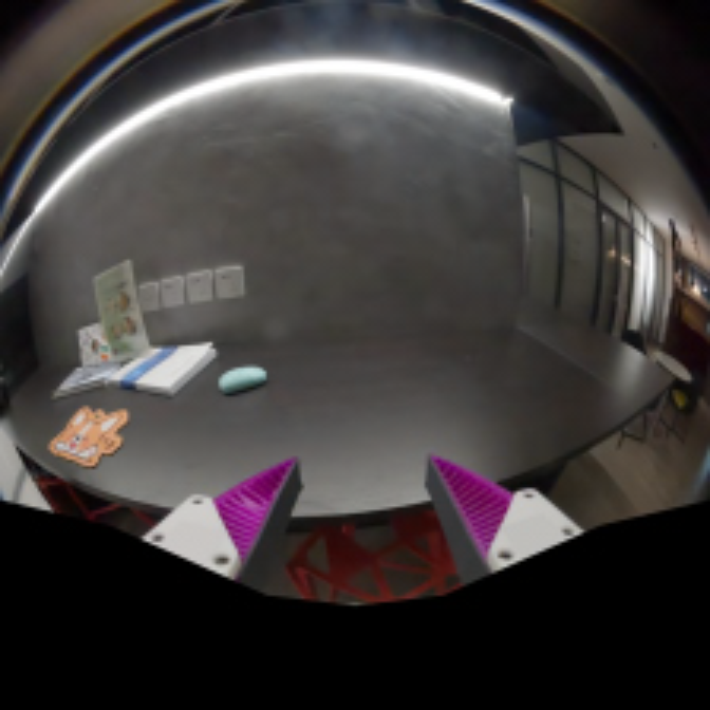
At which pixel can you see the dark table, and how far away, in millimeters?
(413, 429), 421mm
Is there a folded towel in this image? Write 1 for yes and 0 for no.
0
